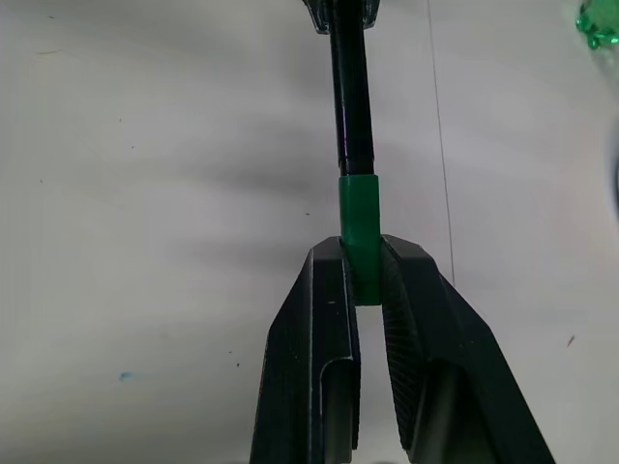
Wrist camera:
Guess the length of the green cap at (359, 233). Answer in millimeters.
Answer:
about 32 mm
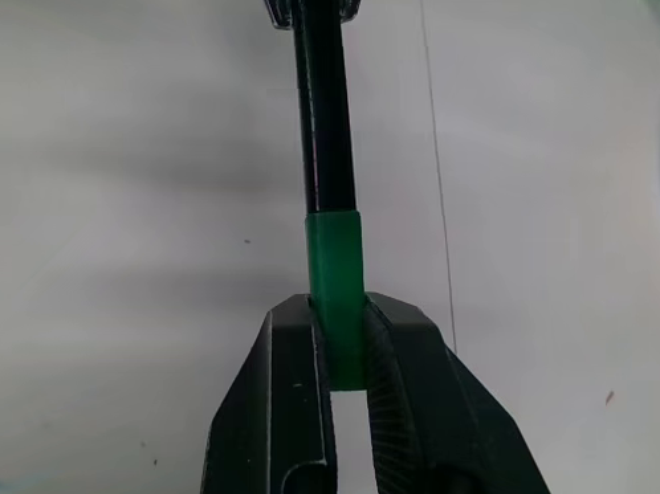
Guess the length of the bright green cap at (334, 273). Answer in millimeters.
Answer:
about 32 mm
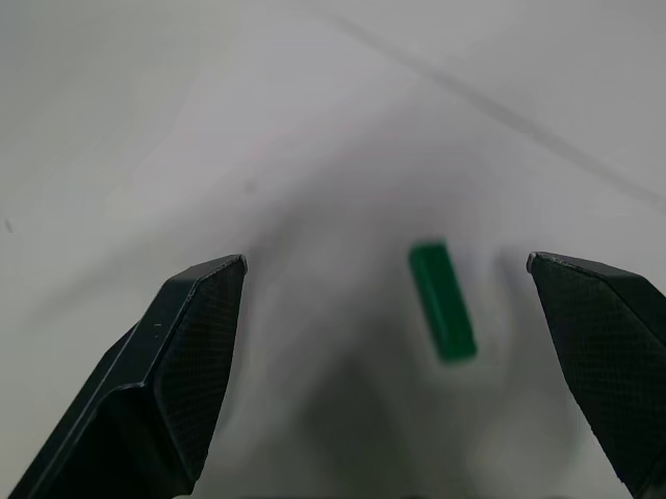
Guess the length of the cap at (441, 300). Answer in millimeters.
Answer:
about 35 mm
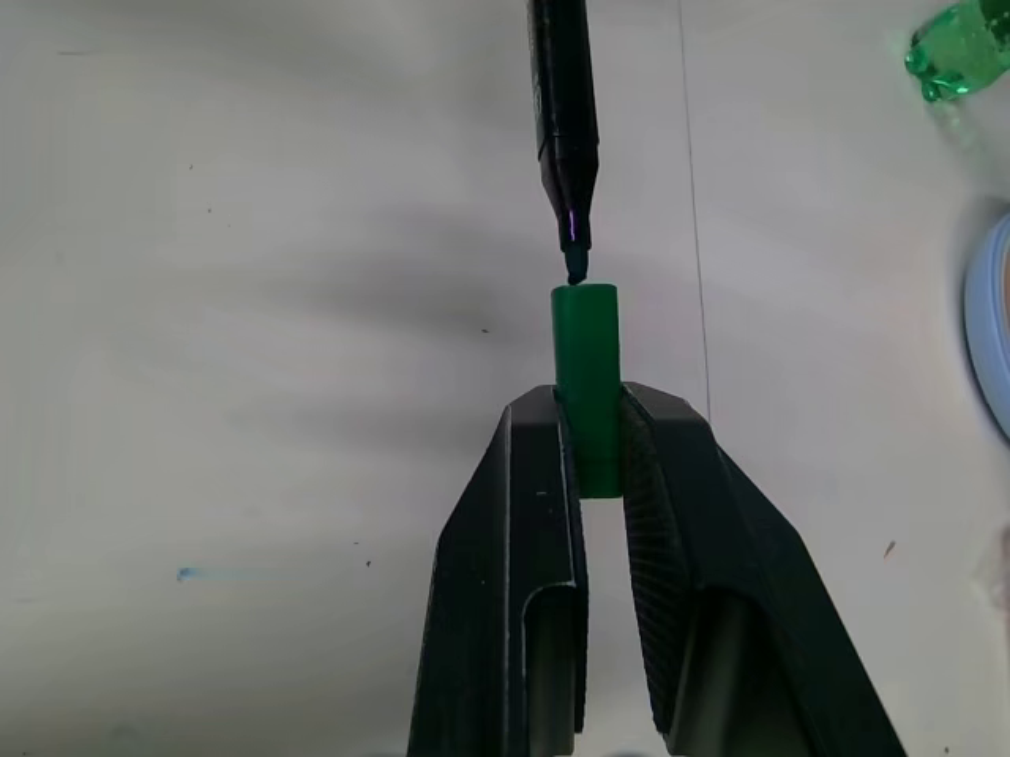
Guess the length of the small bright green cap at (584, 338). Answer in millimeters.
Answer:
about 33 mm
